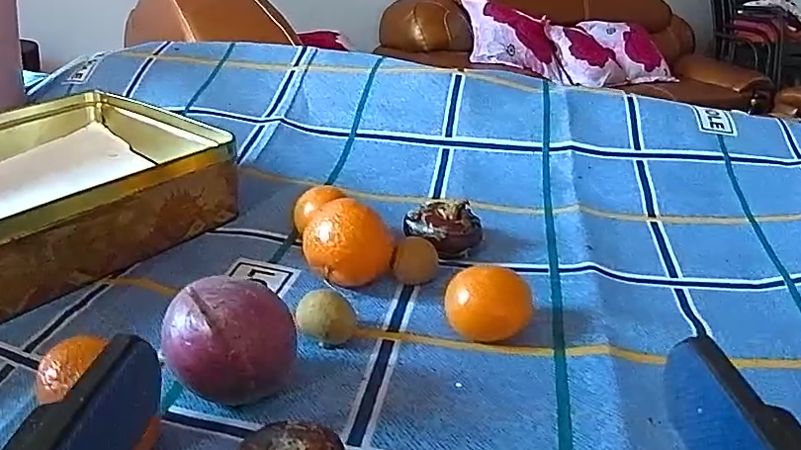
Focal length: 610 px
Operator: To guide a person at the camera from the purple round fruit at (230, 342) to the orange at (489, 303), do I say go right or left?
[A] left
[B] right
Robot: B
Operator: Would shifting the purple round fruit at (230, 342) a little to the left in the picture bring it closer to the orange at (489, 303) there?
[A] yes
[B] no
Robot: B
